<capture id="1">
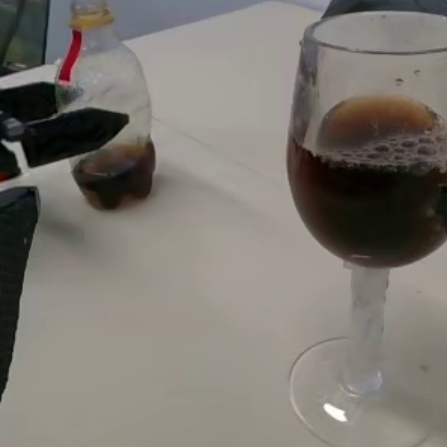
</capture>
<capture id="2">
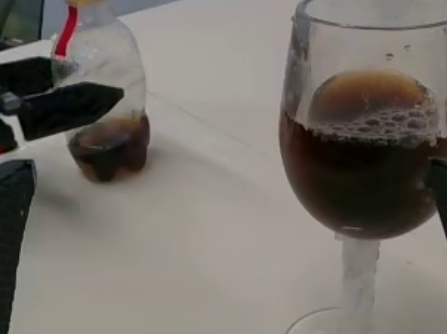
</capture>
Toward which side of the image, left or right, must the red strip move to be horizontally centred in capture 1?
right
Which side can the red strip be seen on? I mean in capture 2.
left
